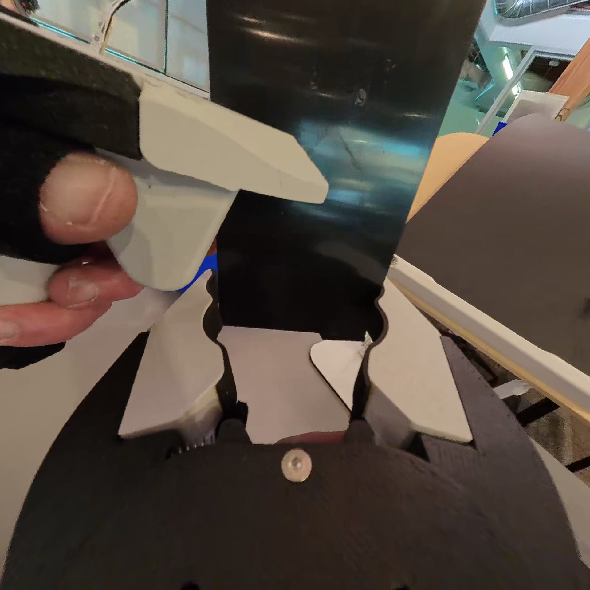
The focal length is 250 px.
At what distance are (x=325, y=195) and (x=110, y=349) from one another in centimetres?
29.2

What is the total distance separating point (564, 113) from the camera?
5.566 feet

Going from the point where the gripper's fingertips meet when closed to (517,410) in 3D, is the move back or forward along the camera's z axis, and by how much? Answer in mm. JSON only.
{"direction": "forward", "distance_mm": 1491}

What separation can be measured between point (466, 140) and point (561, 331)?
0.254 meters

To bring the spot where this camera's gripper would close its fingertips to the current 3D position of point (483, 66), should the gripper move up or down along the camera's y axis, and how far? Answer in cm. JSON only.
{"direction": "up", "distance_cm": 340.3}

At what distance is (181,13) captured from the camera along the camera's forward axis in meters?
3.516

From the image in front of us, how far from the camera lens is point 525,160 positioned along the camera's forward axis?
11.78 inches

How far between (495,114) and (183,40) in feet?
14.654

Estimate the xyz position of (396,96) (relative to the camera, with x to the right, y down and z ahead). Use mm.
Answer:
(30, -59, 74)

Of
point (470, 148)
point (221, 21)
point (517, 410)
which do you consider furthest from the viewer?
point (517, 410)

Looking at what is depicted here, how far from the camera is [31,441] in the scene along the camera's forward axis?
0.622 ft

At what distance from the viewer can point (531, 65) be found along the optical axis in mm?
2914

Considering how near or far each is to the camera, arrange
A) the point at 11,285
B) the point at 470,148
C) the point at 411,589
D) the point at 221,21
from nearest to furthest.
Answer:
the point at 411,589
the point at 221,21
the point at 11,285
the point at 470,148

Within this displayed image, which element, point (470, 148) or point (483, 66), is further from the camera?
point (483, 66)

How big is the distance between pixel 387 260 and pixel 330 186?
0.127 feet

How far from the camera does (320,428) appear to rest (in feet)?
0.916

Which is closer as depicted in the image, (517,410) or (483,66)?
(517,410)

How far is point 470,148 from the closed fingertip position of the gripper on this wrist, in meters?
0.327

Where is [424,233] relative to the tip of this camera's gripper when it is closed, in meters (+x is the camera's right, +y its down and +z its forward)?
(0.146, -0.055, 0.127)

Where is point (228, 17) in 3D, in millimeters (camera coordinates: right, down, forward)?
(-17, -72, 64)

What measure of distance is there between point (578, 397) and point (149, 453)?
293mm

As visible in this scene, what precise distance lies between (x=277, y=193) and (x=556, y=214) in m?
0.346

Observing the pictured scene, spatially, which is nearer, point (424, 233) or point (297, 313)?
point (297, 313)

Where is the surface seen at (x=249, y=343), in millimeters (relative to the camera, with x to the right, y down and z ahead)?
(-62, 66, 340)

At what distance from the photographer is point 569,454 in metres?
1.500

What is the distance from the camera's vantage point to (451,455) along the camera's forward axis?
5.5 cm

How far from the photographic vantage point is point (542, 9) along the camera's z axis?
2.253 m
